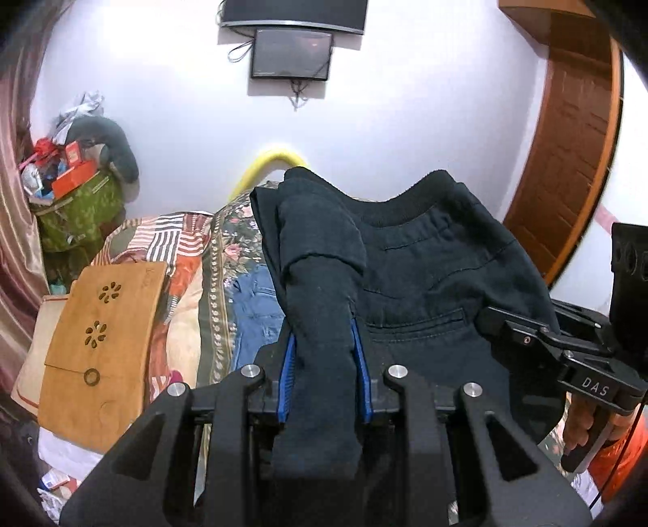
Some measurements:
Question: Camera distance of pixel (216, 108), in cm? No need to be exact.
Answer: It's roughly 105 centimetres from the lens.

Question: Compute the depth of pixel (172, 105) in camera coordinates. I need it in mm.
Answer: Approximately 950 millimetres.

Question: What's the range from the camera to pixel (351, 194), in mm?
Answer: Depth: 1602 millimetres.

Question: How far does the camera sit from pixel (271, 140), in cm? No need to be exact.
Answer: The depth is 125 centimetres.

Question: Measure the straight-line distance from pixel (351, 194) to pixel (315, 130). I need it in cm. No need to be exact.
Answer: Close to 50 centimetres.

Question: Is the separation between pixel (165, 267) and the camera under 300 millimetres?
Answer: No.

